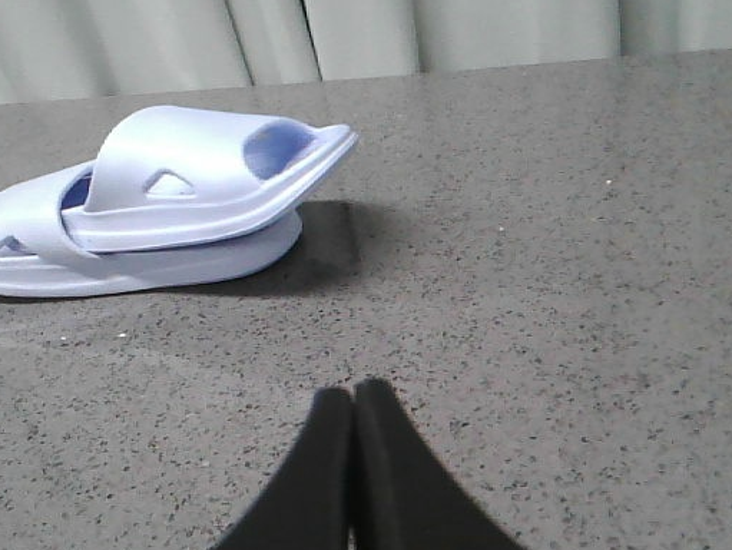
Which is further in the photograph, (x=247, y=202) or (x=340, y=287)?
(x=340, y=287)

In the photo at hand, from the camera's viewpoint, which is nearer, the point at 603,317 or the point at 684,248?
the point at 603,317

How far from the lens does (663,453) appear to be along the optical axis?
0.257 metres

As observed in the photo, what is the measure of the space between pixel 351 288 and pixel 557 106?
0.240 metres

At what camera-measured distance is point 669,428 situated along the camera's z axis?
26.5 cm

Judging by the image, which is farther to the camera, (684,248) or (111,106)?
(111,106)

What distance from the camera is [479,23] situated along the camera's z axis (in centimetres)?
59.6

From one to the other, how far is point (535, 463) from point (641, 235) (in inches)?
6.22

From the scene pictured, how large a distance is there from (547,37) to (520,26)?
0.025 meters

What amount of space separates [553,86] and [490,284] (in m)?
0.254

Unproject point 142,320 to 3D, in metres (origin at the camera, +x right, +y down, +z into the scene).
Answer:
(-0.123, 0.025, 0.387)

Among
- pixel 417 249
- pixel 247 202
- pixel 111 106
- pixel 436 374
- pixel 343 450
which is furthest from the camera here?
pixel 111 106

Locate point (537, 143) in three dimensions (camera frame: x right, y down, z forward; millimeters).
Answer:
(116, -88, 472)

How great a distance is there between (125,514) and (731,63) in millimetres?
499

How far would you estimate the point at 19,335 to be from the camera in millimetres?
398

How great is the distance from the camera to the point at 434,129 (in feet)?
1.705

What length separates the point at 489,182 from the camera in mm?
441

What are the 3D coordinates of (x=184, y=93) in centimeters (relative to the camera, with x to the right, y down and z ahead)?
(-18.5, -18.4, 70.6)

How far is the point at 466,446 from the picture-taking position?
276mm

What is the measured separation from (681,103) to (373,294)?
26.8 centimetres

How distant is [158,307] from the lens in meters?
0.395

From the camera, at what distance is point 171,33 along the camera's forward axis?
678mm

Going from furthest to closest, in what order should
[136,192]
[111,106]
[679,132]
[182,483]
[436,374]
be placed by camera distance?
[111,106], [679,132], [136,192], [436,374], [182,483]
